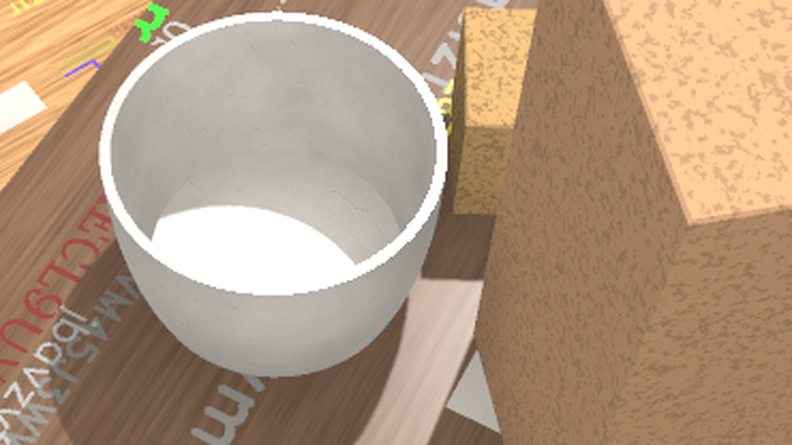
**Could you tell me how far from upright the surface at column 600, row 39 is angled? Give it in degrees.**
approx. 0 degrees

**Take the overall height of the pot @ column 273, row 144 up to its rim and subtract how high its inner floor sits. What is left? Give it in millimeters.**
approx. 64 millimetres

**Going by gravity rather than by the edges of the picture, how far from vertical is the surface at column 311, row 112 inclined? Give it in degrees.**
approx. 9 degrees

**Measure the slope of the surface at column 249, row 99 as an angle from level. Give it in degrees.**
approx. 83 degrees

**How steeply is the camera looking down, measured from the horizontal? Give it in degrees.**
approx. 57 degrees

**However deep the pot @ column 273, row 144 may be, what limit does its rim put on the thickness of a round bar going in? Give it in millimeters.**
approx. 103 millimetres

